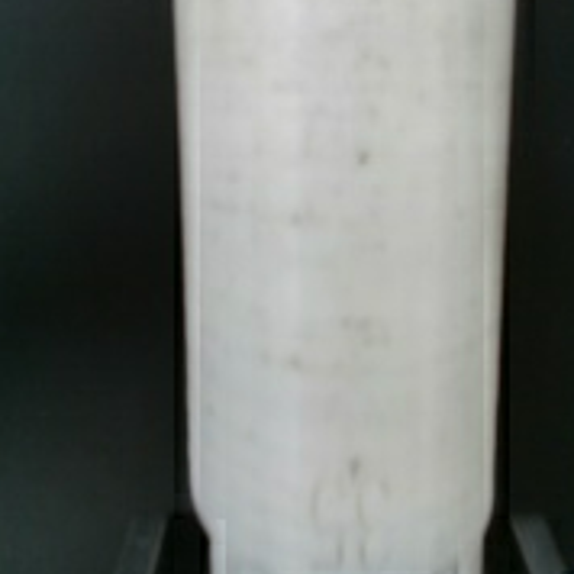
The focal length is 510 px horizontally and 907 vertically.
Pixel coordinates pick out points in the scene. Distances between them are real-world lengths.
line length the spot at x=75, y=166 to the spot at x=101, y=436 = 3 cm
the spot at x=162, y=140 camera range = 9 cm
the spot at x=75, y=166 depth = 9 cm
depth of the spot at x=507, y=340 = 11 cm
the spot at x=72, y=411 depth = 10 cm
